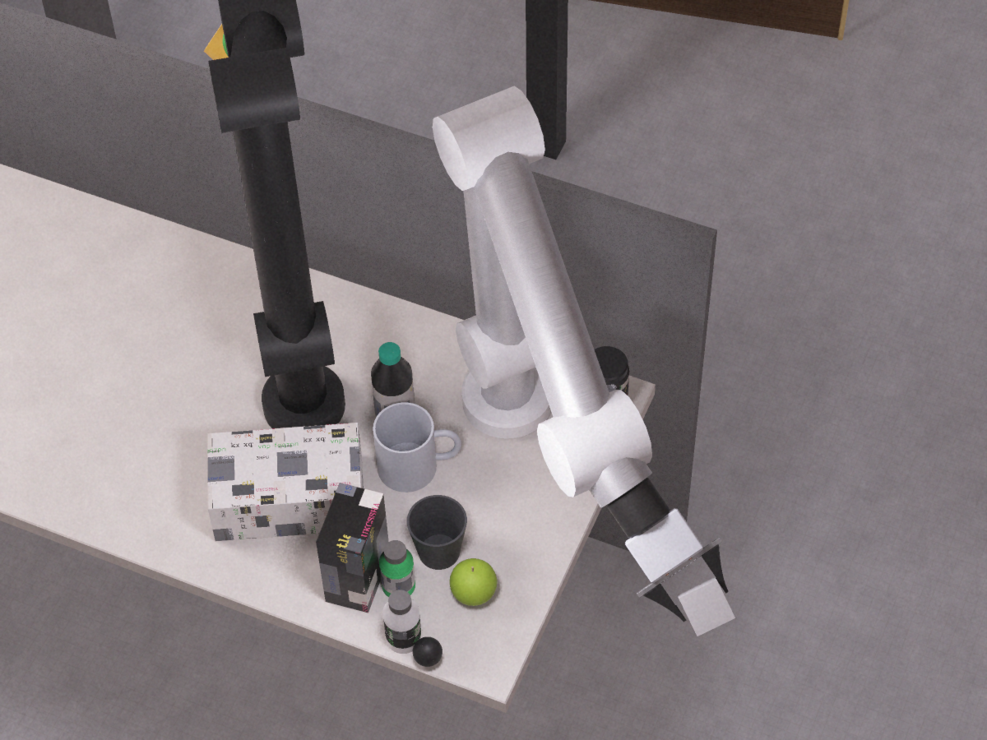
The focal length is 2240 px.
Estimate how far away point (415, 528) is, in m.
3.04
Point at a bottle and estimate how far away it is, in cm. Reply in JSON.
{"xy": [391, 378], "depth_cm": 307.6}
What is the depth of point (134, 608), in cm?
398.4
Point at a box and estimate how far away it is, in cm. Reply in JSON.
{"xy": [352, 547], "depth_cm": 289.2}
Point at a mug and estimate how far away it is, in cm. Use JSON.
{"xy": [408, 446], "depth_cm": 316.7}
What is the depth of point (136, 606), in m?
3.99
